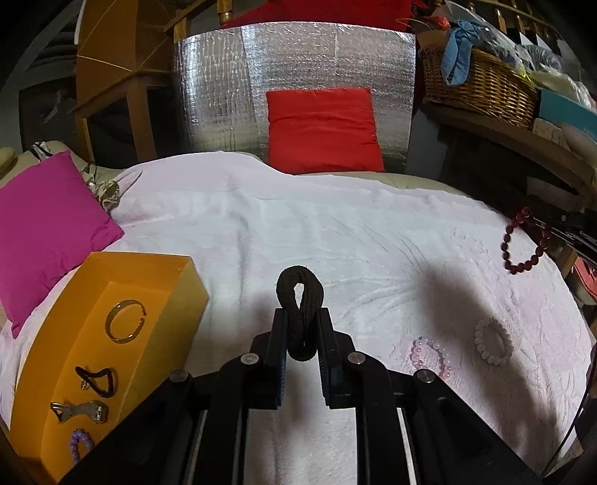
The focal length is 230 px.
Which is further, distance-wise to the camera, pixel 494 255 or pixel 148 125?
pixel 148 125

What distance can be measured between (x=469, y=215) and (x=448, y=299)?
291 millimetres

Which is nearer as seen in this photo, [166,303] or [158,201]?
[166,303]

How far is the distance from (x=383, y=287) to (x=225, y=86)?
0.956 metres

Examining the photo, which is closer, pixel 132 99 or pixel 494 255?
pixel 494 255

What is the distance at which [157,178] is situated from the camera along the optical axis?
1.639ft

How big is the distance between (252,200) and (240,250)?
0.162 metres

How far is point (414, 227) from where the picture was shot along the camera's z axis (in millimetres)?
354

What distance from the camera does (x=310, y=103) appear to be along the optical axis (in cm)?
70.9

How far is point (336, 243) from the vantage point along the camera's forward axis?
324 millimetres

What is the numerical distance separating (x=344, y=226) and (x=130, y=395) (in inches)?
13.89

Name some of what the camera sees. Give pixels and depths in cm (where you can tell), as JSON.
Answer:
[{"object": "pale pink blanket", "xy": [336, 231], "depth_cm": 35.0}, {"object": "pink bead bracelet", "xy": [429, 354]}, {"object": "magenta cushion", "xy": [49, 224]}, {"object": "silver foil panel", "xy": [299, 75], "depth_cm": 70.0}, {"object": "white bead bracelet", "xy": [493, 341]}, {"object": "red cushion", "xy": [321, 131], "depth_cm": 69.9}]

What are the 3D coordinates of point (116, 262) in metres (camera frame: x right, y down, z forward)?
(-0.244, 0.009, 0.236)

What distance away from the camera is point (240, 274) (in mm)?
284

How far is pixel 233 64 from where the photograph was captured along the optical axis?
655mm

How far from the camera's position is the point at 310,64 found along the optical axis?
0.667 meters

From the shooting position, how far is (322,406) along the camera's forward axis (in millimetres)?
158

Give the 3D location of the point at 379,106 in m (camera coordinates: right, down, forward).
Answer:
(0.334, -0.620, 0.758)
